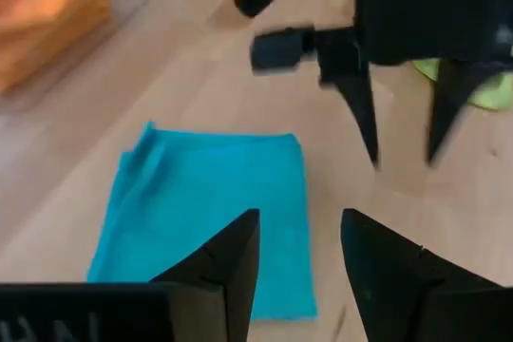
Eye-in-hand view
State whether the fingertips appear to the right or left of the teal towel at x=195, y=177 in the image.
right
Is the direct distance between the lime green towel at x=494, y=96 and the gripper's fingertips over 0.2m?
yes
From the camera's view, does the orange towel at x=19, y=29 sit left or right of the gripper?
left
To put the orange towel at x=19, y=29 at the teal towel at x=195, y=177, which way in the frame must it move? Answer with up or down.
down
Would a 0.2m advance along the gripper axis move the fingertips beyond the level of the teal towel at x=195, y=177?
yes
